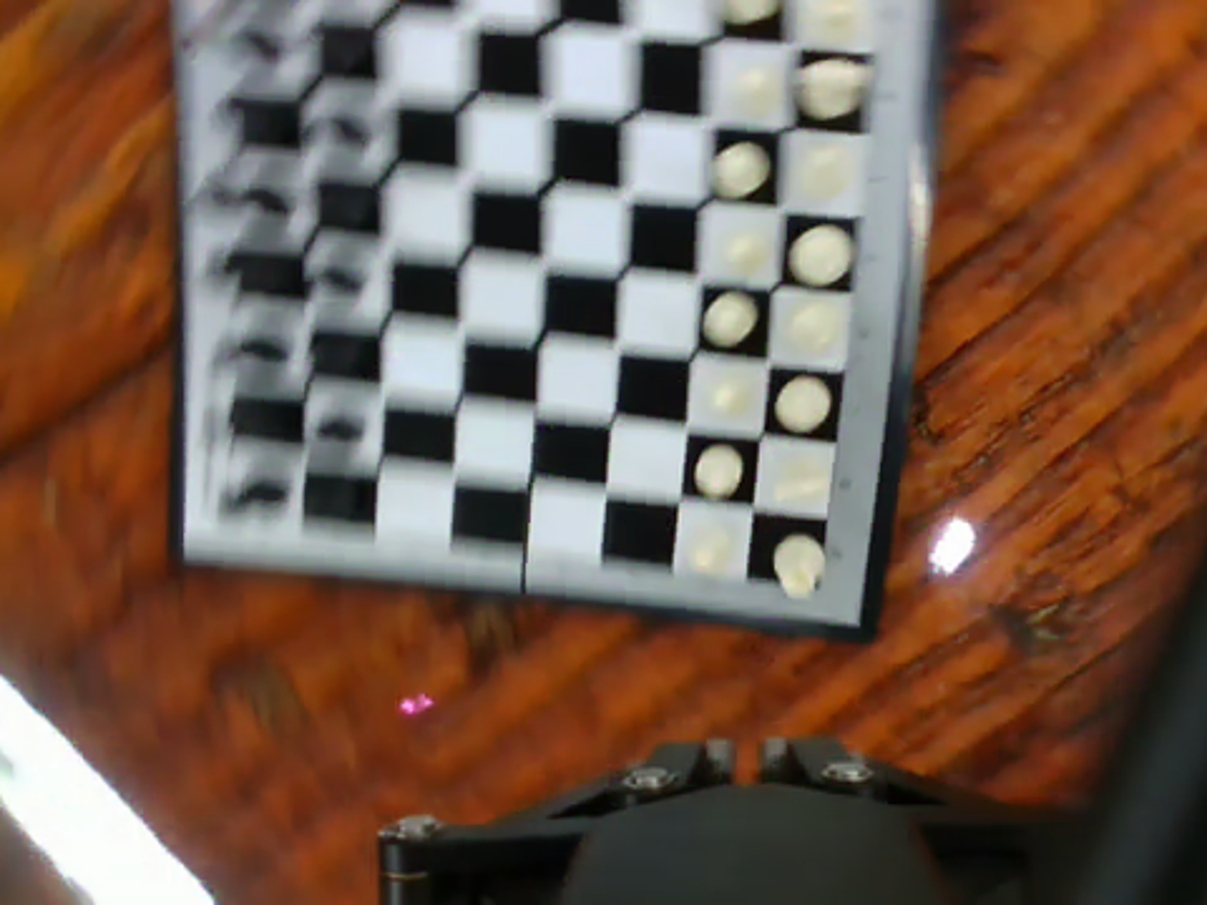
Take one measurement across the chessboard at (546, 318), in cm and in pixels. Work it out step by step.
Physical span: about 21.9 cm
Opposite edges: (182, 318), (916, 318)
Span in the image = 916 - 182 = 734 px
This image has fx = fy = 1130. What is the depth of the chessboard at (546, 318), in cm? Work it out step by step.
Depth = focal length * physical span / span in the image = 1130 * 21.9 / 734 = 33.7 cm
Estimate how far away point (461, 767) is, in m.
0.378
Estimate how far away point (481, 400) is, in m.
0.342
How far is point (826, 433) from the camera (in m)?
0.340
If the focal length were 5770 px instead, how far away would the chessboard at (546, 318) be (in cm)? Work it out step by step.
Depth = focal length * physical span / span in the image = 5770 * 21.9 / 734 = 172.2 cm
